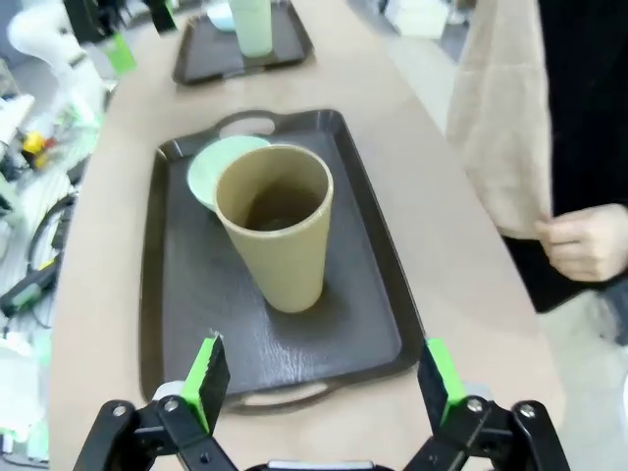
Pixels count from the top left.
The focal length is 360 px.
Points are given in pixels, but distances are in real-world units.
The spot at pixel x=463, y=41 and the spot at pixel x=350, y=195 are 273.8 cm apart.
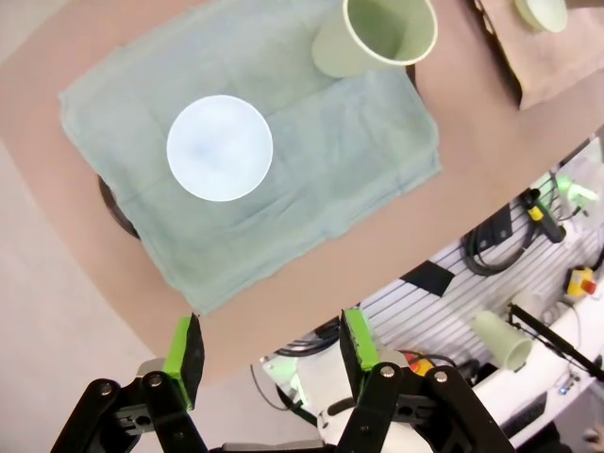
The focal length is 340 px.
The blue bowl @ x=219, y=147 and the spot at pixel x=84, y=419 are 31.5 cm apart.
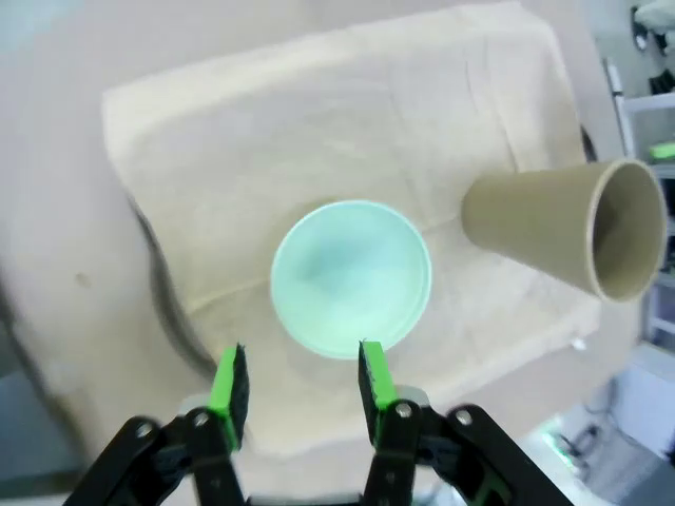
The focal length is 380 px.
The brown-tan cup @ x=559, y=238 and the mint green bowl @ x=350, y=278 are 14.7 cm apart.
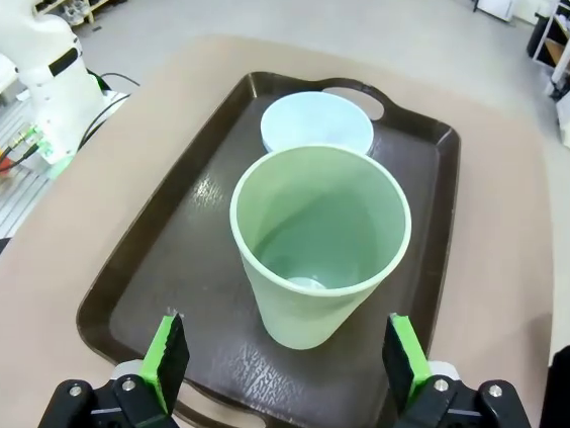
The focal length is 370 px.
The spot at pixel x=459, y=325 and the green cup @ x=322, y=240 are 16.6 cm apart.
